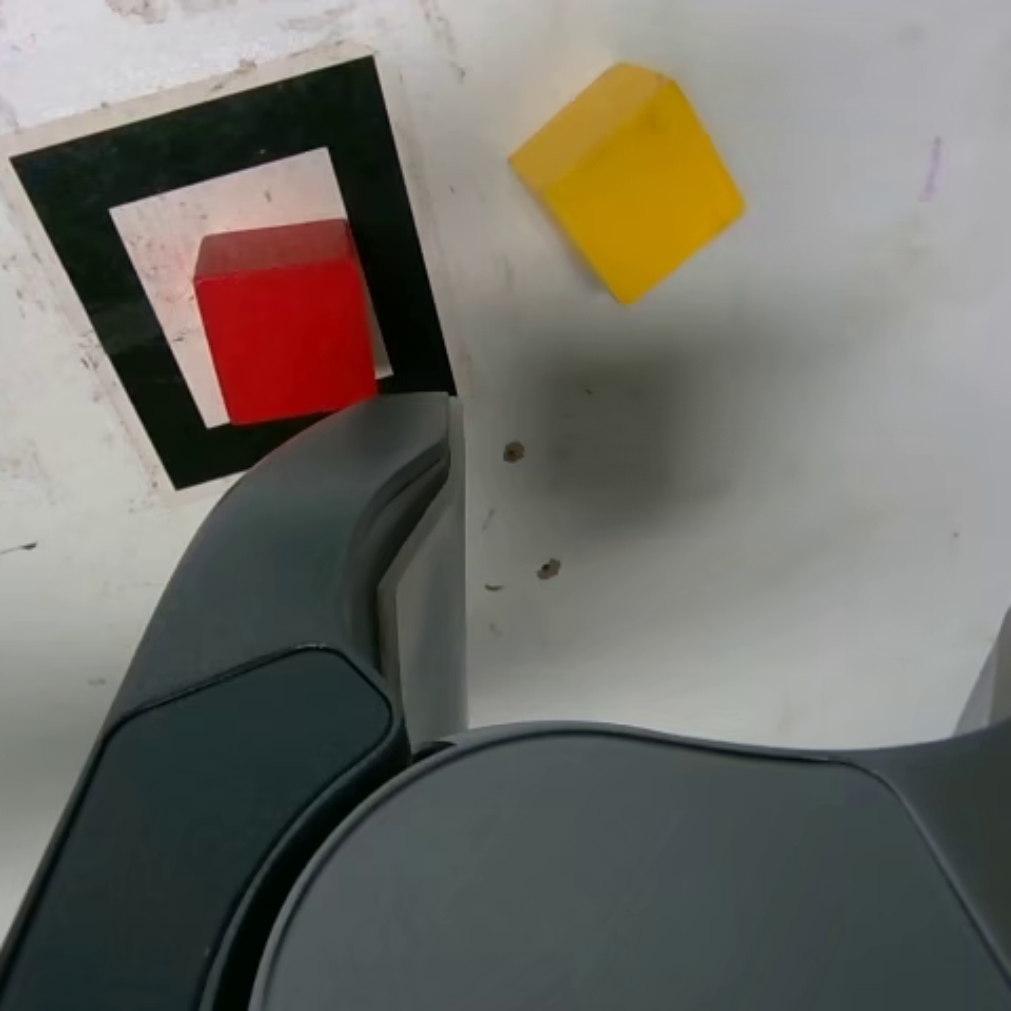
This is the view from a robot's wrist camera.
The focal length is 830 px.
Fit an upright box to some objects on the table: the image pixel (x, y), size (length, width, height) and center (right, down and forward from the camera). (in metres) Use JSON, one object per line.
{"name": "yellow cube", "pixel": [626, 169], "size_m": [0.043, 0.041, 0.038], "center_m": [0.030, -0.089, 0.227]}
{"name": "red cube", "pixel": [285, 312], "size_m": [0.042, 0.040, 0.041], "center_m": [-0.059, -0.054, 0.222]}

